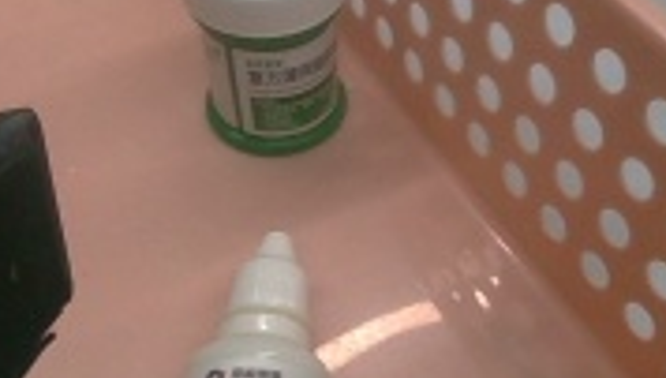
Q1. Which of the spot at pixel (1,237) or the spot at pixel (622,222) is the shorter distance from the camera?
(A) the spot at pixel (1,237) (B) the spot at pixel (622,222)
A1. A

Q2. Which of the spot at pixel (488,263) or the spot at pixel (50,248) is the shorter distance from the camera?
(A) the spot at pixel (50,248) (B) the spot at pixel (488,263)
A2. A

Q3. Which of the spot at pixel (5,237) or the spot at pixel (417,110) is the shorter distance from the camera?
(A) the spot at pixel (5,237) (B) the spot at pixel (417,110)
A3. A

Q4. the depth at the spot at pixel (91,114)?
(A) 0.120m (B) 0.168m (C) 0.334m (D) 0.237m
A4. D

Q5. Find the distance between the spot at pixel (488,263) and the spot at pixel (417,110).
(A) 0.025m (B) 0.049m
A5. B

